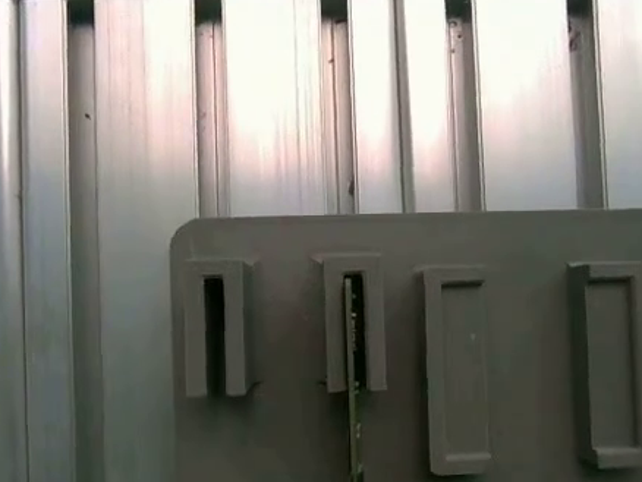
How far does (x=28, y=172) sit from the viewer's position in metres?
0.181

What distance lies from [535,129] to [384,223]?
0.059m

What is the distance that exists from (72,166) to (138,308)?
0.164 feet

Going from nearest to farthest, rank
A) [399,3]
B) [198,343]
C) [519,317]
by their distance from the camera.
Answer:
[198,343] < [519,317] < [399,3]

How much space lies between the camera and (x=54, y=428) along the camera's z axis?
0.171 meters

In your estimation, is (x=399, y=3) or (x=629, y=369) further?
(x=399, y=3)

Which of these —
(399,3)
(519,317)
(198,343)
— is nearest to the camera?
(198,343)

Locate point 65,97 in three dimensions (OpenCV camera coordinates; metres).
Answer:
(-0.080, -0.045, 0.184)

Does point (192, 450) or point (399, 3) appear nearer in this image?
point (192, 450)

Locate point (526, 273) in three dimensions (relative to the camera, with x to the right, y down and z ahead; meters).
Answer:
(0.062, 0.010, 0.174)

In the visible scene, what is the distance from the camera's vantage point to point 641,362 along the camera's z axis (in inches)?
6.34

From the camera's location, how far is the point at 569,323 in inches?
6.76

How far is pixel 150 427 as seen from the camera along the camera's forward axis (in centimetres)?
17.2

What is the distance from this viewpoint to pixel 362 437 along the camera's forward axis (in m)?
0.166

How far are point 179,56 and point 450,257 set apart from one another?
105mm

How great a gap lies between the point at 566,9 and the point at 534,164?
5.3 cm

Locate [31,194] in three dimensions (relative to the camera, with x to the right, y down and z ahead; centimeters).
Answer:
(-8.9, -1.4, 18.0)

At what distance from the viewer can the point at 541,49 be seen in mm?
191

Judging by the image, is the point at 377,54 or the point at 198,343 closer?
the point at 198,343

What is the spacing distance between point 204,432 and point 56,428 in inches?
1.83

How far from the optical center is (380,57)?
0.190 metres

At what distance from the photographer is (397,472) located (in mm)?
165

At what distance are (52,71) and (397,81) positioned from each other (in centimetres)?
10.9
